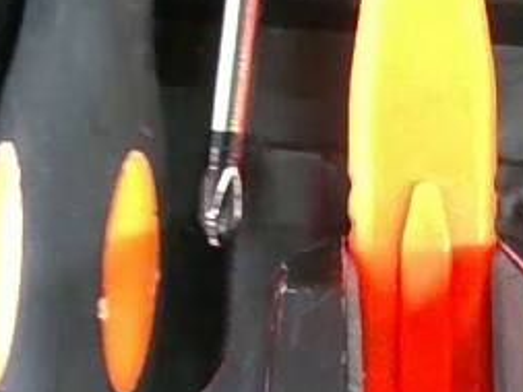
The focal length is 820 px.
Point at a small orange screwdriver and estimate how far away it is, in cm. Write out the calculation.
Location: (67, 285)
Opposite edges: (0, 104), (161, 116)
Apparent size = √((161 - 0)² + (116 - 104)²) = 161 px
Real size ≈ 2.0 cm
Distance = focal length · real size / apparent size = 820 · 2.0 / 161 = 10.2 cm
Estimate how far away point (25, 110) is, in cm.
10.0
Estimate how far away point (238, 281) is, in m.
0.109
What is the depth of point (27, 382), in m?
0.097
